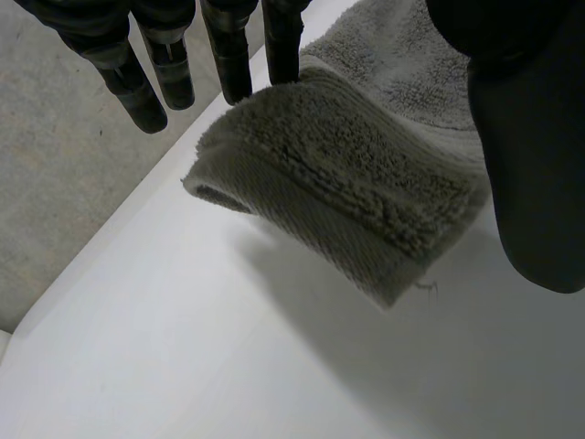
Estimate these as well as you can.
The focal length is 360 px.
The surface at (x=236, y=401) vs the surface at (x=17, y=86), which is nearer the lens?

That would be the surface at (x=236, y=401).

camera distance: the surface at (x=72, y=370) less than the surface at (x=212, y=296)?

no

